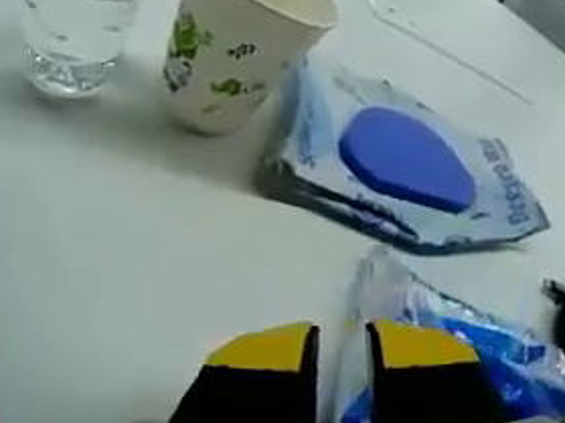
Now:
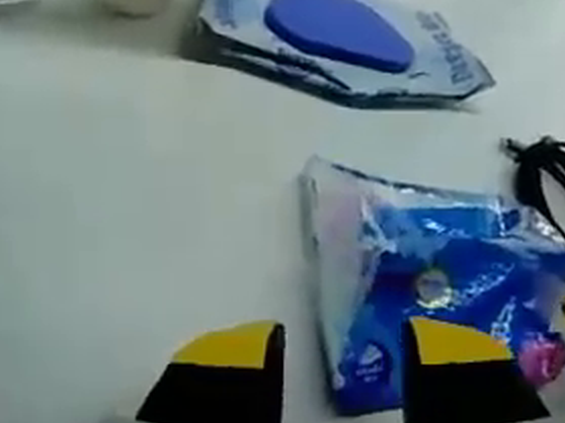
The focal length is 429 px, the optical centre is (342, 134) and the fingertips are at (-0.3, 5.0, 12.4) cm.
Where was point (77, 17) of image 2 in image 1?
[146, 126]
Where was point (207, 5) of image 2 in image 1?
[290, 141]
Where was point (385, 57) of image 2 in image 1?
[451, 197]
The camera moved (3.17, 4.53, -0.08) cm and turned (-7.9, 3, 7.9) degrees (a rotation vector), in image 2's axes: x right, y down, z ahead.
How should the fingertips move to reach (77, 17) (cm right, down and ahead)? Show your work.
Same point in image 1: (146, 126)
Lens distortion: too large to triangulate
Estimated depth ≈ 18.7 cm
Right of the camera ≈ -13.8 cm
Down from the camera ≈ -6.1 cm
Offset = (right, down, depth) - fingertips = (-13.8, -6.1, 18.7) - (-0.3, 5.0, 12.4) = (-13.5, -11.1, 6.3) cm
Would the fingertips close on that exact spot? no
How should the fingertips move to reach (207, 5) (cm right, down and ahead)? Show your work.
Same point in image 1: (290, 141)
Lens distortion: too large to triangulate
Estimated depth ≈ 20.3 cm
Right of the camera ≈ -6.8 cm
Down from the camera ≈ -6.5 cm
Offset = (right, down, depth) - fingertips = (-6.8, -6.5, 20.3) - (-0.3, 5.0, 12.4) = (-6.5, -11.5, 7.9) cm
Would the fingertips close on that exact spot? no
